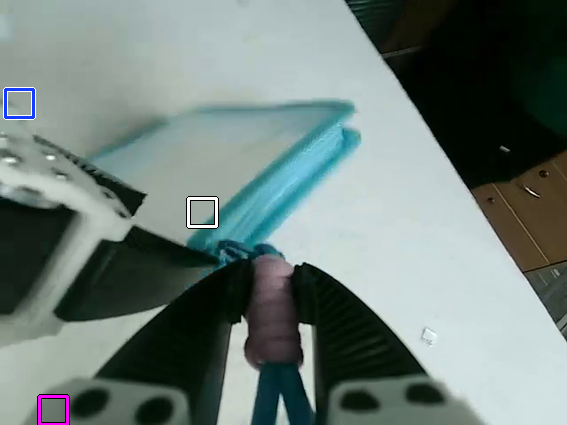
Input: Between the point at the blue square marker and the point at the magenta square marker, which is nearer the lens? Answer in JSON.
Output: {"result": "point at the magenta square marker"}
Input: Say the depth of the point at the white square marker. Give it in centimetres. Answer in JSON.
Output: {"result_cm": 37.3}
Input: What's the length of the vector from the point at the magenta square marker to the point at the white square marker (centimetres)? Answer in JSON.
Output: {"result_cm": 30.7}
